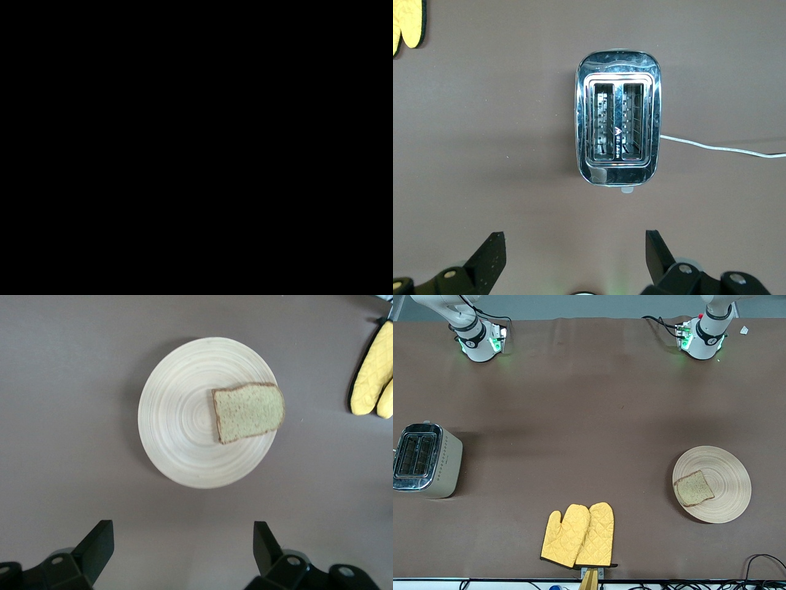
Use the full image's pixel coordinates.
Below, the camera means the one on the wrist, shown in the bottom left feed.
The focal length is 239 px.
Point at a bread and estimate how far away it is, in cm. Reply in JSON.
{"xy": [247, 411], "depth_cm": 49.7}
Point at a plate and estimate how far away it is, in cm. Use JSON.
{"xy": [179, 424], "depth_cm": 48.9}
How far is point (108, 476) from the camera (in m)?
0.482
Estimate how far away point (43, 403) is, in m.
0.412
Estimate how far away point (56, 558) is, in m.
0.106
